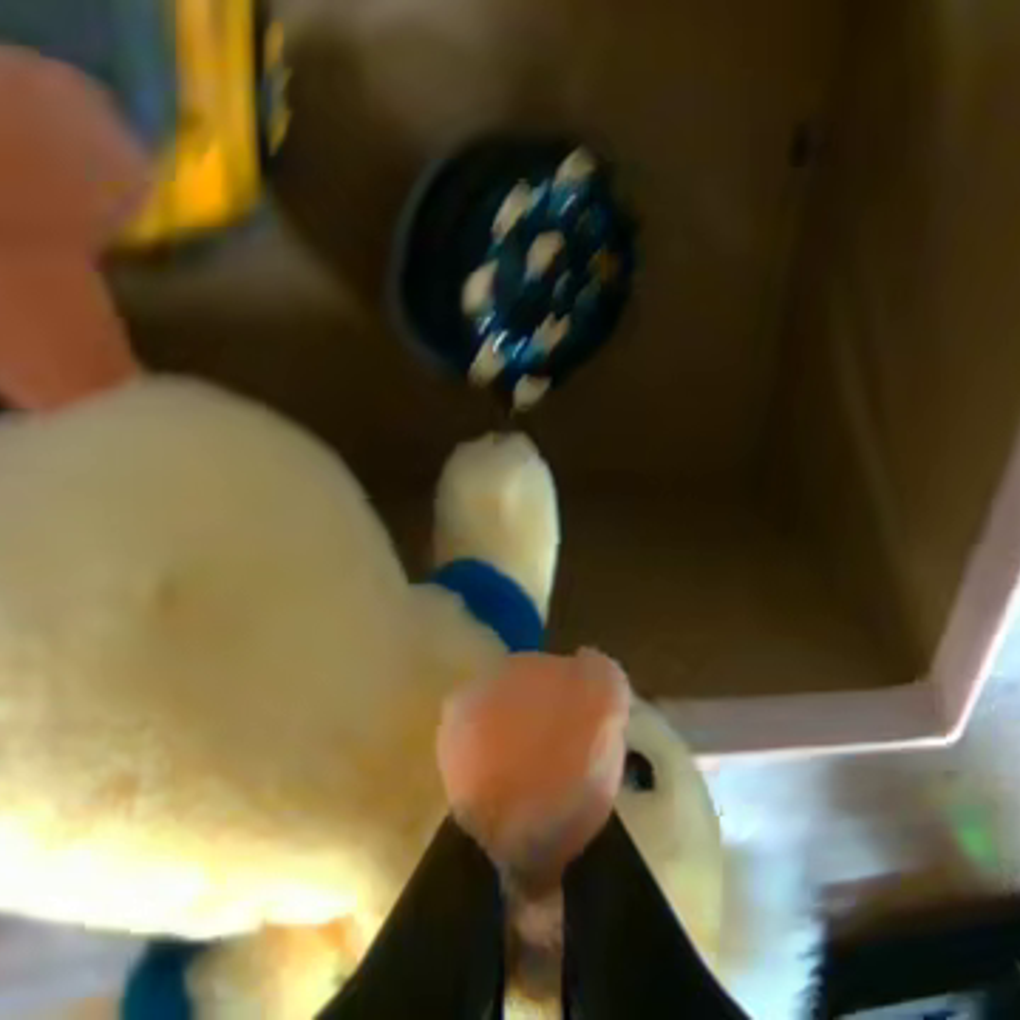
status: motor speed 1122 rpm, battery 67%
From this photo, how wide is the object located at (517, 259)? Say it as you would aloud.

forty-eight millimetres

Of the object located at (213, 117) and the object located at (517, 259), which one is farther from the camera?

the object located at (517, 259)

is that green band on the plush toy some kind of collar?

the band is actually blue, not green, though it could be a collar.

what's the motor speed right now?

the motor speed is 1122 rpm.

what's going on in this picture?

a gripper is up close to a cream-coloured plush toy with orange and blue parts, in front of an open box-like space with a dark round thing and something yellow in it.

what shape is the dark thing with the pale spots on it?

it's roughly round.

